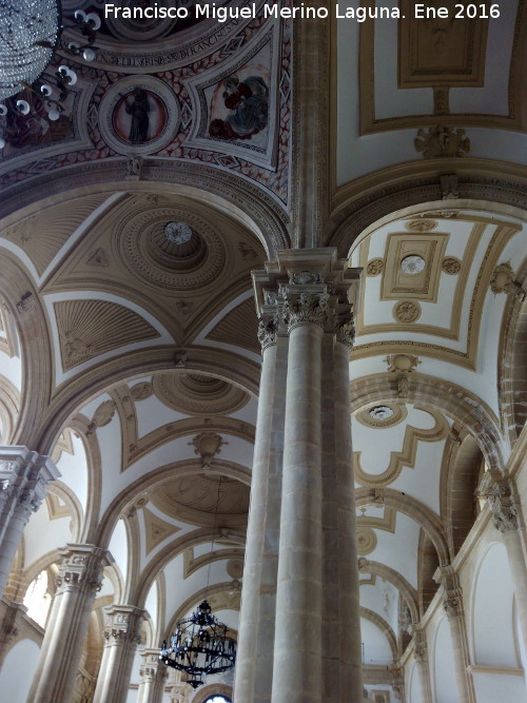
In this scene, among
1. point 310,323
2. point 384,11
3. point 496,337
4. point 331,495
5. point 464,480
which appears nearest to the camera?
point 331,495

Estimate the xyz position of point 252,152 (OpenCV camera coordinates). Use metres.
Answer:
(-0.17, -3.09, 9.55)

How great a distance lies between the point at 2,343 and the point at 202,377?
4.54 metres

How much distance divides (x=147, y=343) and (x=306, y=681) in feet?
29.9

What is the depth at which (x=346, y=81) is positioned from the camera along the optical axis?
29.8ft

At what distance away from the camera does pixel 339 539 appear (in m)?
5.70

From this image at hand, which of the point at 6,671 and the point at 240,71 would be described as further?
the point at 6,671

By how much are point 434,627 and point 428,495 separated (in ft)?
11.7

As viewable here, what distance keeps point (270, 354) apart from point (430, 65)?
16.8ft

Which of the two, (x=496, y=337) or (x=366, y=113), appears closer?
(x=366, y=113)

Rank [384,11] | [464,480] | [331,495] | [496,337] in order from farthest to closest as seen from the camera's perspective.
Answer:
1. [464,480]
2. [496,337]
3. [384,11]
4. [331,495]

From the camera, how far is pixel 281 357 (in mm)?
7152

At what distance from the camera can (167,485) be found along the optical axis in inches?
720

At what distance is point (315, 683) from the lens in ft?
15.3

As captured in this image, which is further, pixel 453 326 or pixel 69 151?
pixel 453 326

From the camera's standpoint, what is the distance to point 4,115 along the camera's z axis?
9297mm

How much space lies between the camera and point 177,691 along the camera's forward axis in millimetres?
23438

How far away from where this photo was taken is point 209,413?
50.3ft

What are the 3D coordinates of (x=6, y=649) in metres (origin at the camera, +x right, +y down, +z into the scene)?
(-6.50, 7.55, 15.59)

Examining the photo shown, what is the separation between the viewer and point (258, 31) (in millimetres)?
9422

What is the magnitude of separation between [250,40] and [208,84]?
3.03 ft

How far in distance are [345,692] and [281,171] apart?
6937 mm

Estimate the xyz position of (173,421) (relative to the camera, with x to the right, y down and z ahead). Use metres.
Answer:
(-2.25, 1.74, 15.39)
